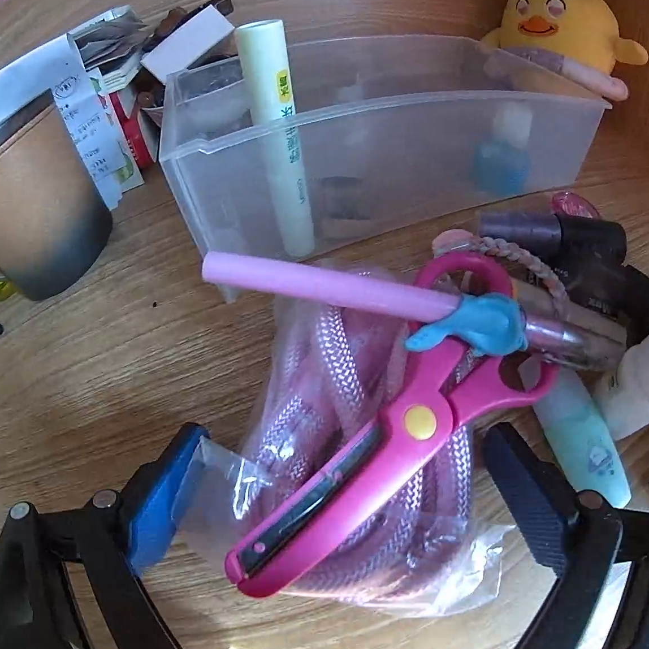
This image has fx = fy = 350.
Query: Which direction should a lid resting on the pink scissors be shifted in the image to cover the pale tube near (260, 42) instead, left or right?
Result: left
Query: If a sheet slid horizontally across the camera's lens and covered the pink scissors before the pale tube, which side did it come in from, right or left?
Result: right
